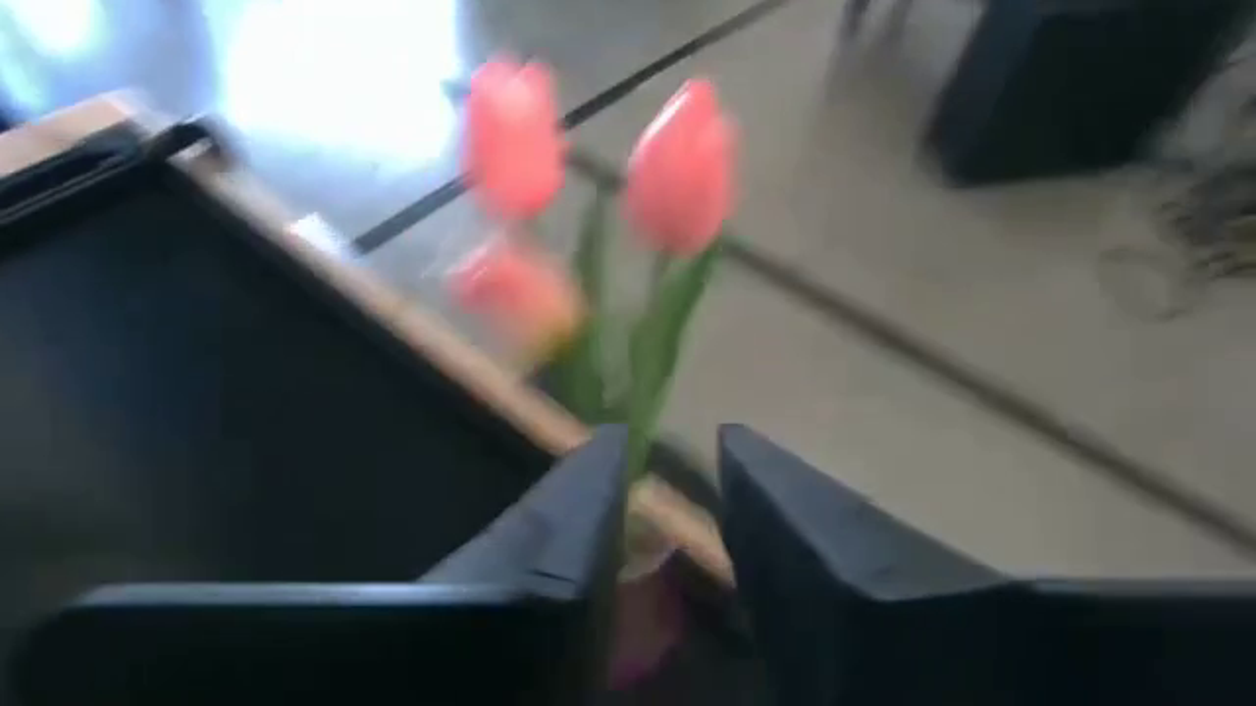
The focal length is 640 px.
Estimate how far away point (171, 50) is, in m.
2.375
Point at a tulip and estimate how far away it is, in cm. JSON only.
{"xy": [513, 140], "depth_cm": 19.8}
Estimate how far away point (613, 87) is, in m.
2.316
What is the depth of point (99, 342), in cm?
52.4
